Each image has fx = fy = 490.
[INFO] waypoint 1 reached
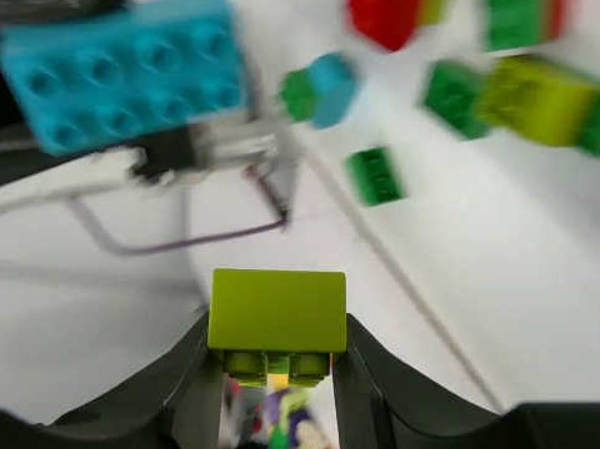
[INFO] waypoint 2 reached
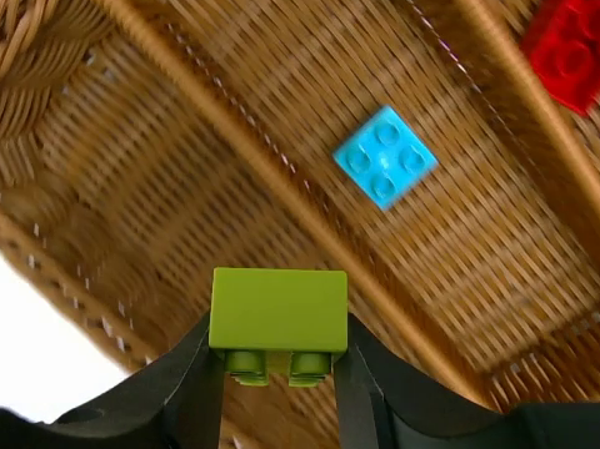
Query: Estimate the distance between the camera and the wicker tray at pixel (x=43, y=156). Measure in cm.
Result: 23.1
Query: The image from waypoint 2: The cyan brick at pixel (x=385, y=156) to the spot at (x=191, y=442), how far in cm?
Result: 15.2
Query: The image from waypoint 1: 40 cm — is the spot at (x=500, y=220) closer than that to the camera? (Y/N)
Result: Y
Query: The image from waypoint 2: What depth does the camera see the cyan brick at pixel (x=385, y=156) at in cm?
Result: 21.0
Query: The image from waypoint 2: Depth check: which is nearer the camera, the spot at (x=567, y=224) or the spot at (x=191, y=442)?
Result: spot at (x=191, y=442)
